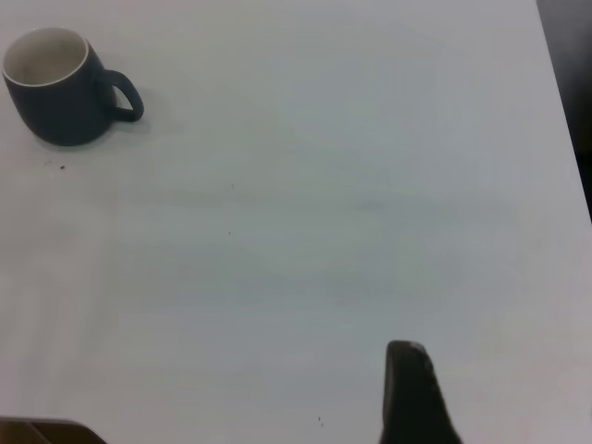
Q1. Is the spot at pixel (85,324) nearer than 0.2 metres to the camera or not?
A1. no

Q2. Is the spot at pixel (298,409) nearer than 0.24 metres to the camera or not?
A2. no

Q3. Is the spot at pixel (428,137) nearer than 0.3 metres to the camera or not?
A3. no

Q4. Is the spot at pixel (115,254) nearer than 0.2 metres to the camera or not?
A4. no

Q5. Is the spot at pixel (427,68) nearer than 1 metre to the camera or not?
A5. yes

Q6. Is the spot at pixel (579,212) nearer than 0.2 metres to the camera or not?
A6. no

